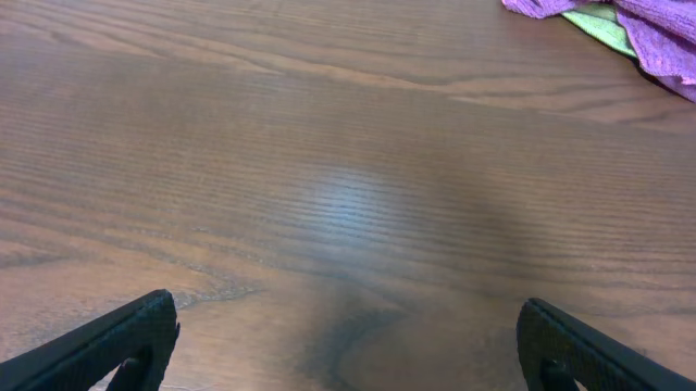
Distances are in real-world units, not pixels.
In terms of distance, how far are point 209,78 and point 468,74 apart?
0.22 m

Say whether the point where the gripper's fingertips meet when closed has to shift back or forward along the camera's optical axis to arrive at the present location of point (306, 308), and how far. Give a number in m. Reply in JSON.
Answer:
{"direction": "forward", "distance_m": 0.097}

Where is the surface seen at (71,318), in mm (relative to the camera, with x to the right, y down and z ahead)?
(-142, 65, 182)

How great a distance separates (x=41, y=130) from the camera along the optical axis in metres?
0.25

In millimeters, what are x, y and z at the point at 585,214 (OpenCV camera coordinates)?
(164, 14, 238)

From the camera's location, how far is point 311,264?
0.21m

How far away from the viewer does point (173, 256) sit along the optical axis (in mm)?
203

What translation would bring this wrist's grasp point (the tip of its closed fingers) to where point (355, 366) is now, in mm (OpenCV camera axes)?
(6, 53, 84)

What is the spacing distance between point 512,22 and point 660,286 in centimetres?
27.7

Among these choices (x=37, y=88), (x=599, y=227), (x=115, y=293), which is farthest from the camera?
(x=37, y=88)

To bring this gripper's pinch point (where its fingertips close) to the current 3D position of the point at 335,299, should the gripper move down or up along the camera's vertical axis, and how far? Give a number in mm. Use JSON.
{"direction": "down", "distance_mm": 24}

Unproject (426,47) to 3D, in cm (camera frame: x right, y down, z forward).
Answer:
(7.6, -13.6, 32.7)

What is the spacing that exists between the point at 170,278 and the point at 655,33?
46.4cm

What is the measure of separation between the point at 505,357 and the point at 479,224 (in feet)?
0.26

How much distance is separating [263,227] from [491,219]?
0.480 feet

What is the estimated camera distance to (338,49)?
0.32m

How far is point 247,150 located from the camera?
0.25 metres

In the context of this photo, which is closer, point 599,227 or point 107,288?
point 107,288

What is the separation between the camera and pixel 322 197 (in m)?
0.23

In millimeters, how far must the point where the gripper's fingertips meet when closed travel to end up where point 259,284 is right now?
115

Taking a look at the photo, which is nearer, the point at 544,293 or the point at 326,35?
the point at 544,293

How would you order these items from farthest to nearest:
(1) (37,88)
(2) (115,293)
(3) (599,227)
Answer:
(1) (37,88)
(3) (599,227)
(2) (115,293)

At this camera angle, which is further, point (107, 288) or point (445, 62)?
point (445, 62)

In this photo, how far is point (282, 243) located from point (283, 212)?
0.86 inches

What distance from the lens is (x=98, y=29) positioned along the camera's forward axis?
0.31 m

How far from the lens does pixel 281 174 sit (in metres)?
0.24

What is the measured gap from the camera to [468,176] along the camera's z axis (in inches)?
9.78
